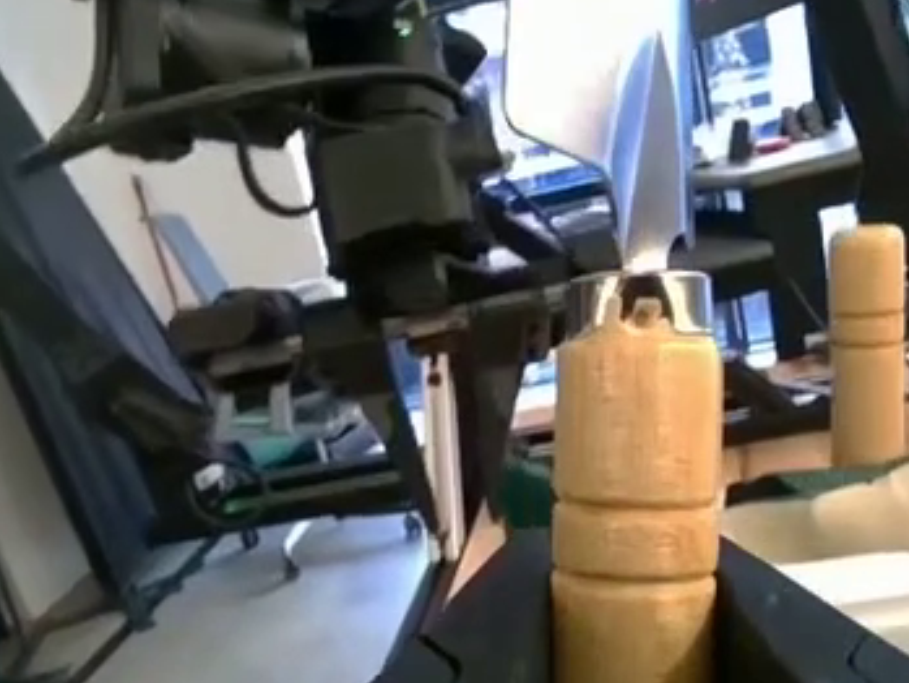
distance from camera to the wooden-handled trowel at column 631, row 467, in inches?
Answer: 3.3 inches.
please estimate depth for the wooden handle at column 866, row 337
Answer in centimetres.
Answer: 20.2 centimetres.
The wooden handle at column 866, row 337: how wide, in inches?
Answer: 0.7 inches.
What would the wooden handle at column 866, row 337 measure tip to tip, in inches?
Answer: 2.3 inches.
